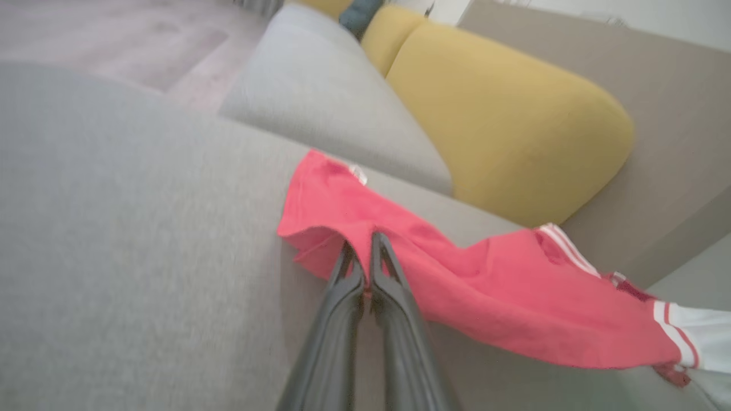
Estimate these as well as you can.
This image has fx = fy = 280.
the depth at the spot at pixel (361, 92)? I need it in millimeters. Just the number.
785
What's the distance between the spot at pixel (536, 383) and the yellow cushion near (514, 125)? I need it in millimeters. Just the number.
598
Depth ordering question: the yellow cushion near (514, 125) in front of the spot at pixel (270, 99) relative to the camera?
no
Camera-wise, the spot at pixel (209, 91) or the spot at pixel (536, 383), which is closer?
spot at pixel (536, 383)
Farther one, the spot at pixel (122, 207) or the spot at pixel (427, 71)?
spot at pixel (427, 71)
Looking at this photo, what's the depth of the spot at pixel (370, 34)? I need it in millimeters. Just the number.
1963
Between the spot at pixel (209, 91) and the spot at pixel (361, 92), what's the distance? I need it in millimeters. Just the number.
791
